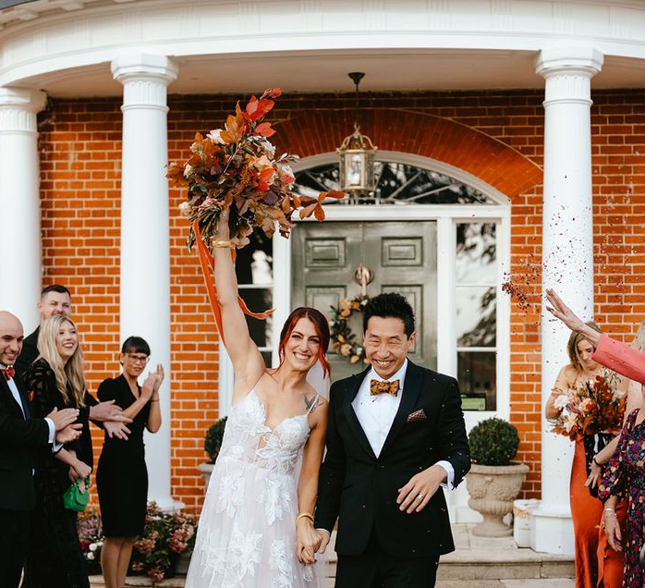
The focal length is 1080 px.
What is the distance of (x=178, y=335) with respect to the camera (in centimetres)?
974

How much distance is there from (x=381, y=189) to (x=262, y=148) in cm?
517

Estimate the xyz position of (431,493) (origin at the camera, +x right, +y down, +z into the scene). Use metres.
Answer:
(0.46, 0.84, 4.55)

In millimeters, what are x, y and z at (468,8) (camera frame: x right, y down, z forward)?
(1049, -2055, 7818)

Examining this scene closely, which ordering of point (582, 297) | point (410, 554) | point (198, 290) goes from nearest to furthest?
point (410, 554)
point (582, 297)
point (198, 290)

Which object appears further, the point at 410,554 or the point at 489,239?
the point at 489,239

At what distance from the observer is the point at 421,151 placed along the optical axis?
9594mm

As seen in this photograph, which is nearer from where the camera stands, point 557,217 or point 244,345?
point 244,345

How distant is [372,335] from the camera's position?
470cm

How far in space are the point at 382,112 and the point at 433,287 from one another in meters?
1.63

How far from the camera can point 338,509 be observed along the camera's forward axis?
4776mm

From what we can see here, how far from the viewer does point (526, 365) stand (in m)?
9.49

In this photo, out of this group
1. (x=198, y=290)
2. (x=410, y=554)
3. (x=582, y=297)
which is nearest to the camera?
(x=410, y=554)

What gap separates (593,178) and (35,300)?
4.98 meters

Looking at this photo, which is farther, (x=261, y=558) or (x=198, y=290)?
(x=198, y=290)

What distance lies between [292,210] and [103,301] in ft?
17.0

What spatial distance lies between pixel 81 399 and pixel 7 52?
3.94 meters

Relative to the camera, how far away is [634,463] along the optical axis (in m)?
5.35

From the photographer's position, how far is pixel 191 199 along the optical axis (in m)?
4.84

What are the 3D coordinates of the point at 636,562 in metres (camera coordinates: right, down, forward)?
(1.56, 1.33, 5.37)

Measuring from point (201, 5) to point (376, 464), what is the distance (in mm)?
4523

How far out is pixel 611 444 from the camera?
6.39 meters

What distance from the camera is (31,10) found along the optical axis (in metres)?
8.30
